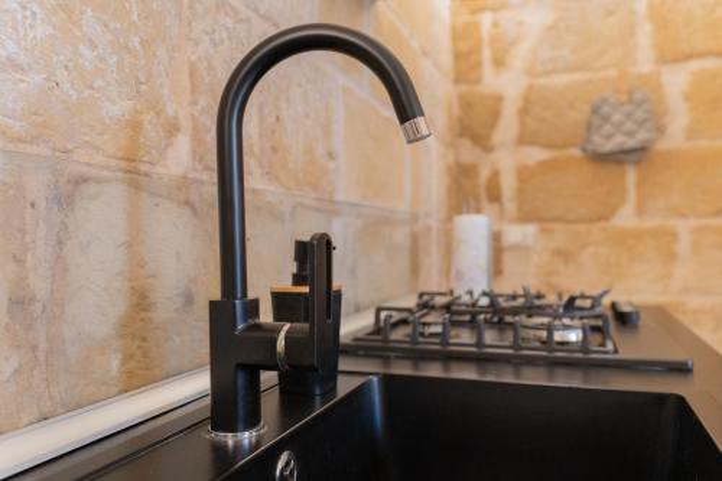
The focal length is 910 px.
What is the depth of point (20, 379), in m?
0.792
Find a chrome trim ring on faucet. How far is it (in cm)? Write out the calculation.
Position in the image: (282, 347)
Edges: (282, 370), (283, 324)
Apparent size = √((283 - 282)² + (370 - 324)²) = 46 px
Physical size ≈ 4.1 cm
Depth = focal length × physical size / apparent size = 910 × 4.1 / 46 = 81.1 cm
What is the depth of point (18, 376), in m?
0.791
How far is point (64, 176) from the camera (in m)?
0.829
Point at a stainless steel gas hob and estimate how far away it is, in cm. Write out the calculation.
Position in the image: (514, 331)
Edges: (347, 337), (690, 360)
Apparent size = √((690 - 347)² + (360 - 337)²) = 344 px
Physical size ≈ 46.0 cm
Depth = focal length × physical size / apparent size = 910 × 46.0 / 344 = 121.7 cm
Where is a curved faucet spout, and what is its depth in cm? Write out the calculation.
Position in the image: (237, 113)
Edges: (223, 298), (361, 35)
Apparent size = √((361 - 223)² + (298 - 35)²) = 297 px
Physical size ≈ 27.7 cm
Depth = focal length × physical size / apparent size = 910 × 27.7 / 297 = 84.9 cm
